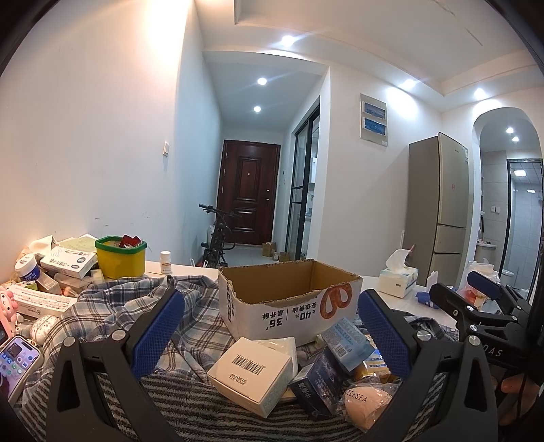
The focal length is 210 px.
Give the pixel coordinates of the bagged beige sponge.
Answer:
(366, 403)

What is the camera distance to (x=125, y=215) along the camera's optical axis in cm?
86.0

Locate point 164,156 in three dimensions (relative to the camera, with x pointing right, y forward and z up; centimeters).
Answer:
(-75.2, 126.5, 51.5)

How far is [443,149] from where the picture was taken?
126.5 cm

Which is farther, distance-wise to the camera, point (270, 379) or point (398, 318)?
point (270, 379)

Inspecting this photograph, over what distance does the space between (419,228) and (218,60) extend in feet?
8.534

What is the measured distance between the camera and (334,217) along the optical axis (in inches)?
67.93

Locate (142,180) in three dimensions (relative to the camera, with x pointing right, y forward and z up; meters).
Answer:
(-0.738, 1.010, 0.280)

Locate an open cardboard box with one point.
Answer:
(289, 299)

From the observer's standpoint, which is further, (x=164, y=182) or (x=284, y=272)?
(x=164, y=182)

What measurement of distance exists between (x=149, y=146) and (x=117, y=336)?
127.0cm

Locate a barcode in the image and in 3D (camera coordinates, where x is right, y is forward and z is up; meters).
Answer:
(250,372), at (-0.016, 0.130, -0.108)

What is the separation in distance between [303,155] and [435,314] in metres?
2.685

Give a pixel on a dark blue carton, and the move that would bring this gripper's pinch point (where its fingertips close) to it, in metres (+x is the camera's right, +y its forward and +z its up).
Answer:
(315, 383), offset (0.038, 0.014, -0.100)

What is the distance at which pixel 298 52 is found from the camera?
1.478 meters

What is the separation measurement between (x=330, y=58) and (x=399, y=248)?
2.054 meters

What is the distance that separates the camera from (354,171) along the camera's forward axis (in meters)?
1.695

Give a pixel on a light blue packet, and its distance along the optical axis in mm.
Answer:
(347, 342), 211 mm

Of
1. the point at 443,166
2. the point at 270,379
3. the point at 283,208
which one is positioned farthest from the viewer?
the point at 283,208

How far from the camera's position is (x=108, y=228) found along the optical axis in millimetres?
720

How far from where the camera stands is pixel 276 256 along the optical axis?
3.528m

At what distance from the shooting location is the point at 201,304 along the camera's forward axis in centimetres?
38.4
